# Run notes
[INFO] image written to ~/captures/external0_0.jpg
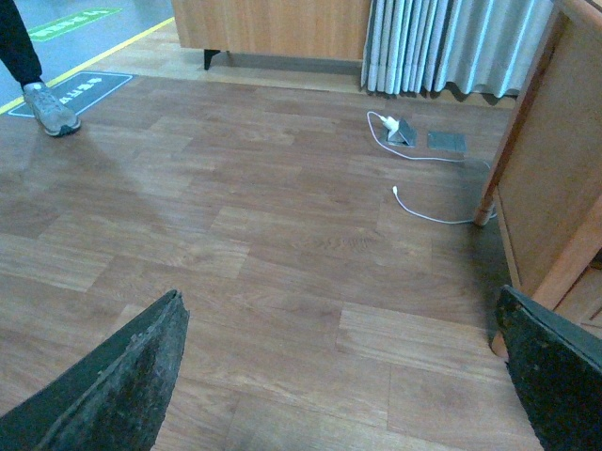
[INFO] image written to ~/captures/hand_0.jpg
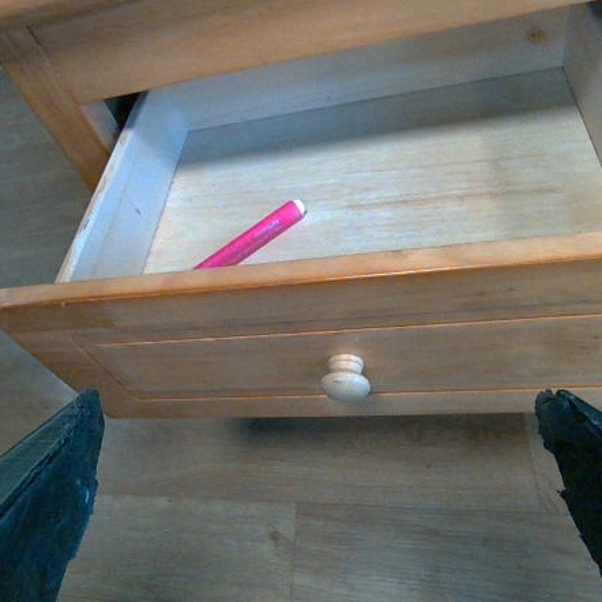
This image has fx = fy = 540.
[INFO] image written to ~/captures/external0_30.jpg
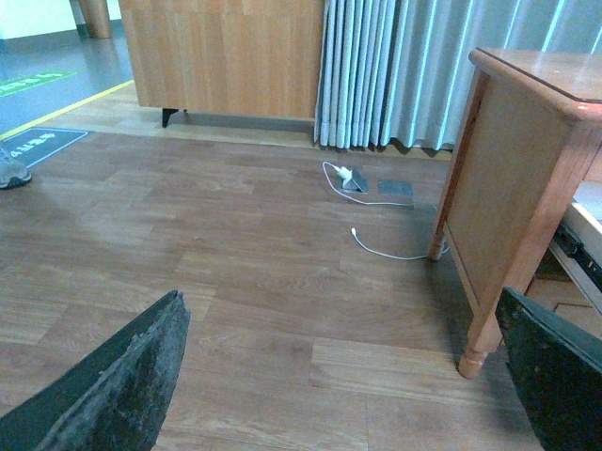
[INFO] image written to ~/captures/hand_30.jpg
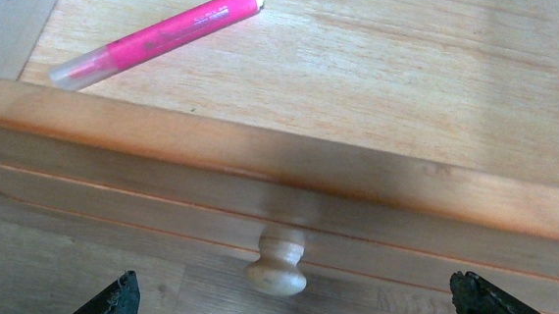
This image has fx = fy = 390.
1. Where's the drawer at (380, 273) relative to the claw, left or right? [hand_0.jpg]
right
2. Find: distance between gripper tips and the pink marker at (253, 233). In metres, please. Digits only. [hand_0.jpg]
0.303
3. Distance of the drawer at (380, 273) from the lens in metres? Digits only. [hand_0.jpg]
0.221
